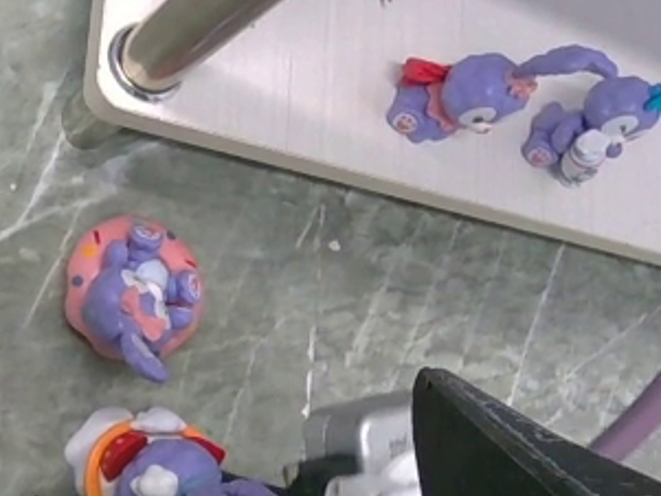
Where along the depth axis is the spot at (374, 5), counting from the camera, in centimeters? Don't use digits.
Forty centimetres.
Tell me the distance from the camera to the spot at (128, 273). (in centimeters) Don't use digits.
Thirty-two centimetres.
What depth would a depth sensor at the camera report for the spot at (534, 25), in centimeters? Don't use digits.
Forty-six centimetres.
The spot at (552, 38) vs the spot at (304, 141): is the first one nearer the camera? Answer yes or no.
No.
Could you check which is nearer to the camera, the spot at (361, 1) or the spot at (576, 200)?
The spot at (361, 1).
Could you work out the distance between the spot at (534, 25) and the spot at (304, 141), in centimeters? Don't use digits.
Seventeen centimetres.
